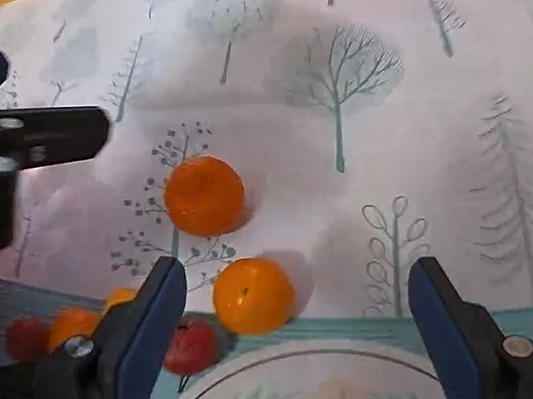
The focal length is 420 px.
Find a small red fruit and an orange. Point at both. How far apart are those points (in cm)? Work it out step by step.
Small red fruit: pixel (195, 347), depth ≈ 18.1 cm
Orange: pixel (252, 292), depth ≈ 18.6 cm
Offset in the image plane ≈ 4.0 cm
Depth offset = 18.6 - 18.1 = 0.5 cm
Straight-line distance = √(offset in the image plane² + depth offset²) = √(4.0² + 0.5²) = 4.0 cm
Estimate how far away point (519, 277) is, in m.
0.202
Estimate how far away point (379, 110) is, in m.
0.269
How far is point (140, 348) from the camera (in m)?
0.076
